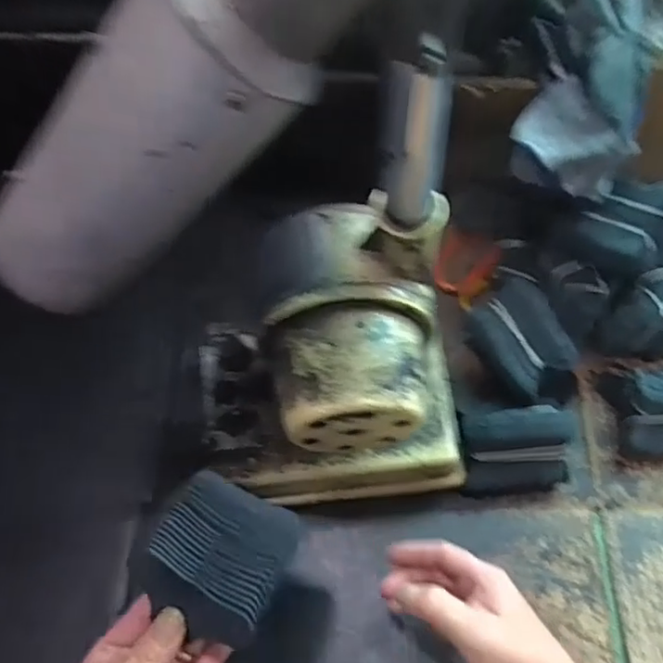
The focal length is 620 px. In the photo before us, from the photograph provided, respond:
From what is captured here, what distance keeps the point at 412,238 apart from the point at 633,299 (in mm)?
274

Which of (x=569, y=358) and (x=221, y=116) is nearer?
(x=221, y=116)

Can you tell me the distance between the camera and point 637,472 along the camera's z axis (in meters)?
0.516

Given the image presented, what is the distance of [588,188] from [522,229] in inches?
4.29

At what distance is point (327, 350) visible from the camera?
14.90 inches

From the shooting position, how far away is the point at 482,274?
0.614 meters

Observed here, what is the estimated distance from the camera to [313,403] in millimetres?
375

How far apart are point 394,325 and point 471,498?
0.209m

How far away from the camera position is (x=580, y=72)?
0.495 metres

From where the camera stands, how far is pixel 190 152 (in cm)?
24.5

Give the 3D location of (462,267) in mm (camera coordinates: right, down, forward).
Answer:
(133, -64, 623)

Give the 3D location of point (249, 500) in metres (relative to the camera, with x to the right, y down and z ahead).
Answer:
(-0.048, 0.101, 0.367)

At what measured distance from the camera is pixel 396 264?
39.5cm

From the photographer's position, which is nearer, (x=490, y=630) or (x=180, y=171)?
(x=180, y=171)

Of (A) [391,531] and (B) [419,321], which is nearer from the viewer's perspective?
(B) [419,321]

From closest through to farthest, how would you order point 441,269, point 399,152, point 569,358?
point 399,152
point 569,358
point 441,269

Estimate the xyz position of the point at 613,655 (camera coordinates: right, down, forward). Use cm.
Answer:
(21.7, 24.9, 44.5)

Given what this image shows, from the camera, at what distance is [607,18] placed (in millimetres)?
475

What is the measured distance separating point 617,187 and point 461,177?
16.3cm

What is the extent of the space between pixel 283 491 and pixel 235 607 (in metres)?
0.157

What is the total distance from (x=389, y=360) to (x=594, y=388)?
28.2 centimetres

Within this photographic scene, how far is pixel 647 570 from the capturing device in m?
0.476

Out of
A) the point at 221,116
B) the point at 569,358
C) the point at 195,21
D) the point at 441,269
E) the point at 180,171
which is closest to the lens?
the point at 195,21
